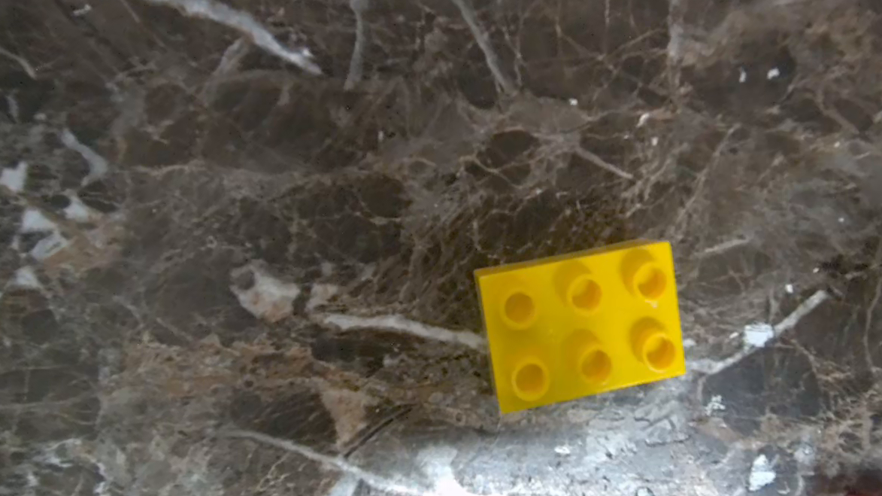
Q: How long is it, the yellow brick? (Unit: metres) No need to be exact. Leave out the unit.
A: 0.05
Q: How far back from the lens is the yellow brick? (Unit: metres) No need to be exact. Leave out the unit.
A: 0.12
